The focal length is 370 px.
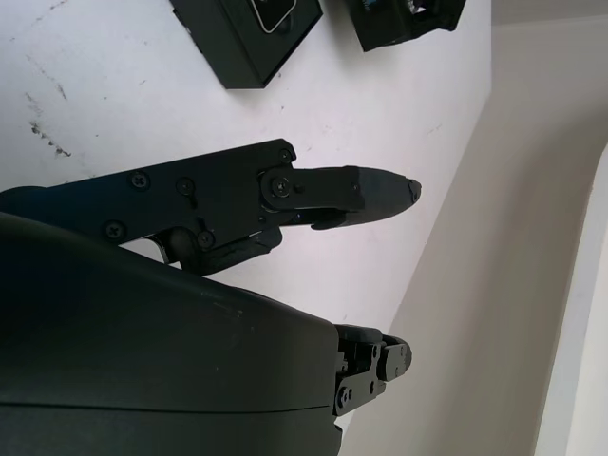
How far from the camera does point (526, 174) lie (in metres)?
1.134

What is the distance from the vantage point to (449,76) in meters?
0.705

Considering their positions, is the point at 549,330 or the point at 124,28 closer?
the point at 124,28

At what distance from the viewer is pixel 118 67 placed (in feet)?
0.682

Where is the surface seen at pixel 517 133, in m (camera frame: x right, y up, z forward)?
(0.662, 0.308, 1.197)

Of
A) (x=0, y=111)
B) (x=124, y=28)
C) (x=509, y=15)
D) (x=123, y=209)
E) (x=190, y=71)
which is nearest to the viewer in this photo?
(x=123, y=209)

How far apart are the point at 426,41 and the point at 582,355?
25.02 inches

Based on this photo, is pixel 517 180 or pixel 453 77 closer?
pixel 453 77

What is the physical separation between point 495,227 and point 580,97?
519 millimetres

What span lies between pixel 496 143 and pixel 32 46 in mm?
1271

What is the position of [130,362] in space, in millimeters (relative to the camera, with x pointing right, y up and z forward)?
(-27, -20, 55)

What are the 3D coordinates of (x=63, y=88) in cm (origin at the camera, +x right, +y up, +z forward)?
(-12.7, 7.1, 18.9)

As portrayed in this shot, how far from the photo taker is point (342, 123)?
419 millimetres

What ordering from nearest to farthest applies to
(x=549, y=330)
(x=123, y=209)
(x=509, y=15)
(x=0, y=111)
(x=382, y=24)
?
(x=123, y=209), (x=0, y=111), (x=382, y=24), (x=549, y=330), (x=509, y=15)

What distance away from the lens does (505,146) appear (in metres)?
1.189

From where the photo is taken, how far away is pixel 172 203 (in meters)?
0.077

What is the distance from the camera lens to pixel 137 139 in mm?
227

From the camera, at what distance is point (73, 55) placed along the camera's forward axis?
18.9cm

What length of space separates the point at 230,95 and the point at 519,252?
1007 mm

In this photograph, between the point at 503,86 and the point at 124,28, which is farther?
the point at 503,86

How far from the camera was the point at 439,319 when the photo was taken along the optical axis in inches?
37.27

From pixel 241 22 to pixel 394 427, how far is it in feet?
2.776

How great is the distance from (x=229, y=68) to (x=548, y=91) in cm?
132.3
